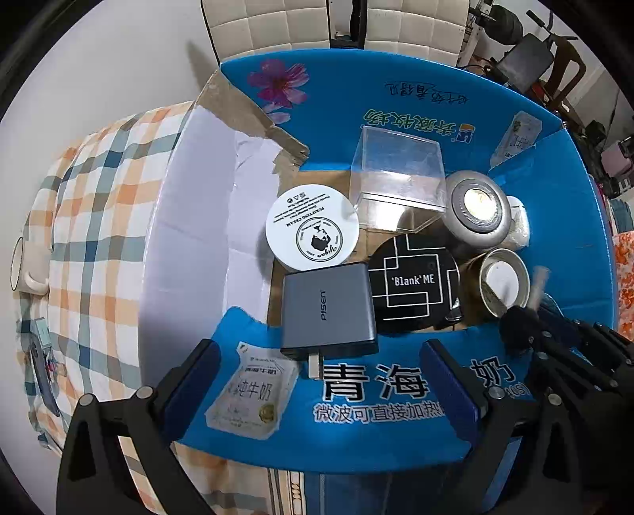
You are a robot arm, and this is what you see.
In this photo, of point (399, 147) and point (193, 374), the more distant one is point (399, 147).
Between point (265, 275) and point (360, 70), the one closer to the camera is point (360, 70).
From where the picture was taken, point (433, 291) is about 169 mm away.
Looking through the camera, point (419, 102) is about 156 mm away.
